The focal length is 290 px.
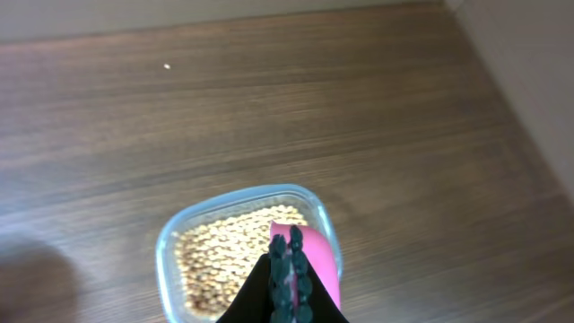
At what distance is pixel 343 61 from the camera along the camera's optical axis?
456 millimetres

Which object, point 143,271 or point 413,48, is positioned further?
point 413,48

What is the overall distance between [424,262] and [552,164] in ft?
0.926

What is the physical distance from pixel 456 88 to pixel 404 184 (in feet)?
0.689

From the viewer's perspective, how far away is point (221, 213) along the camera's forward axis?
284 mm

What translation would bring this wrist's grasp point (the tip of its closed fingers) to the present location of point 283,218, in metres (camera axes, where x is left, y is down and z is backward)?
(0.000, 0.028, -0.221)

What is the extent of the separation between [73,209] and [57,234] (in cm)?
2.8

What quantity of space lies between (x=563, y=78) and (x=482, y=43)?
0.139 m

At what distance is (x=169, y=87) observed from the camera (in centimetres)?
39.1

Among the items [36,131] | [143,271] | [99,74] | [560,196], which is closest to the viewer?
[143,271]

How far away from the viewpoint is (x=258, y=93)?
1.344ft

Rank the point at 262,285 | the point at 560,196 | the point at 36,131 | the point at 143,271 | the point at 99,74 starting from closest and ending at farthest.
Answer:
the point at 262,285 → the point at 143,271 → the point at 36,131 → the point at 99,74 → the point at 560,196

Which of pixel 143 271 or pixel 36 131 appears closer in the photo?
pixel 143 271

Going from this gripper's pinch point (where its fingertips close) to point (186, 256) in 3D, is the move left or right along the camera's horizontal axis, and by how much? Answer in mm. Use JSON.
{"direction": "left", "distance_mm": 91}

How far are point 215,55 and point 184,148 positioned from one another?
6.01 inches

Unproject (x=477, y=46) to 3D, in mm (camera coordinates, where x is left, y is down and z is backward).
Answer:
(-346, -205, -515)

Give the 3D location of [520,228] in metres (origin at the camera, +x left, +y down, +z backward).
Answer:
(-0.325, 0.093, -0.395)

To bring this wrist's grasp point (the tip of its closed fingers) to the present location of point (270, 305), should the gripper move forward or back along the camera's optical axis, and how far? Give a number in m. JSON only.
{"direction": "back", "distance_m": 0.029}

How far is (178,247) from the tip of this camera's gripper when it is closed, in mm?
195

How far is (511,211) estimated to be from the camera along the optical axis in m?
0.402

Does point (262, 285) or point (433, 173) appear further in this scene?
point (433, 173)

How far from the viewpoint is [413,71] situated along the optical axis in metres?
0.472

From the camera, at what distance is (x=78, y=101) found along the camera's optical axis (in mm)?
363

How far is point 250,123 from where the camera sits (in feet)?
1.281

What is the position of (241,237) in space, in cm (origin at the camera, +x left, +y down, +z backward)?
(4.3, 7.9, -29.8)

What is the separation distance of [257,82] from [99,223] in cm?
26.5

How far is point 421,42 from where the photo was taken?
1.640 feet
